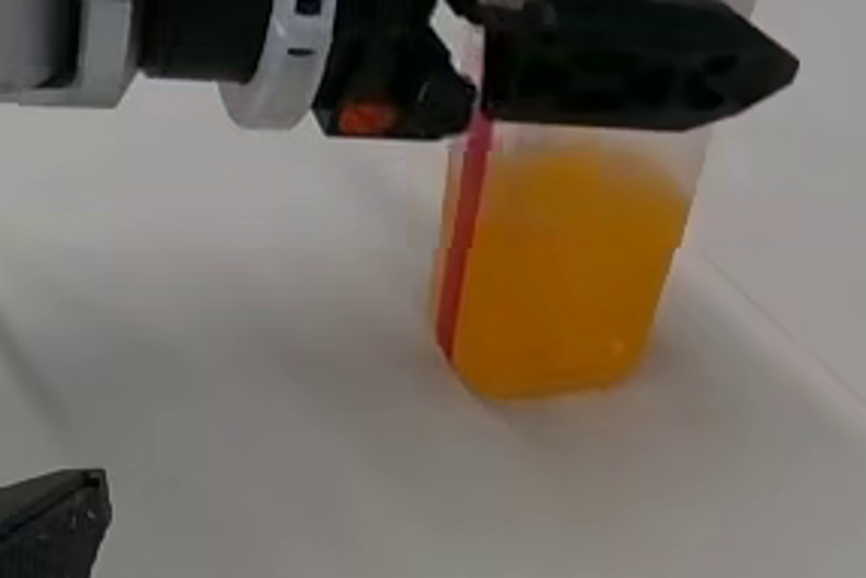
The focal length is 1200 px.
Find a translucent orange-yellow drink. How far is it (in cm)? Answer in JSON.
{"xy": [564, 225], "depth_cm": 29.4}
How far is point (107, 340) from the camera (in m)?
0.323
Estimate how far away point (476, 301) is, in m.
0.306
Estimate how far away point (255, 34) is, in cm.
24.1
